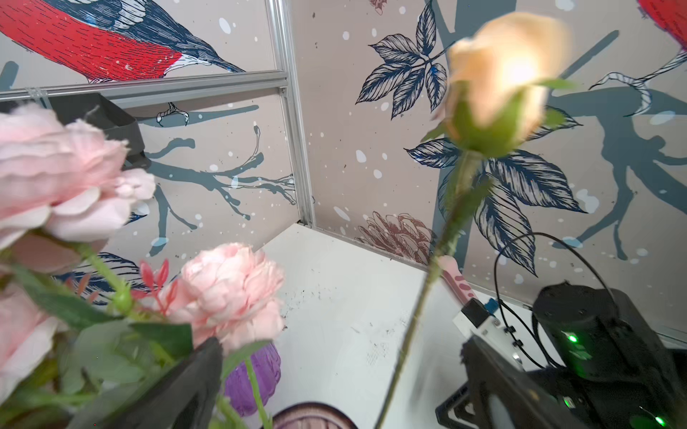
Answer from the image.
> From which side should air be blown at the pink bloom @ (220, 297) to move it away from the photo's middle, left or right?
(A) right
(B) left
A
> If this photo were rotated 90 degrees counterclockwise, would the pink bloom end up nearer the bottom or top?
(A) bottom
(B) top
A
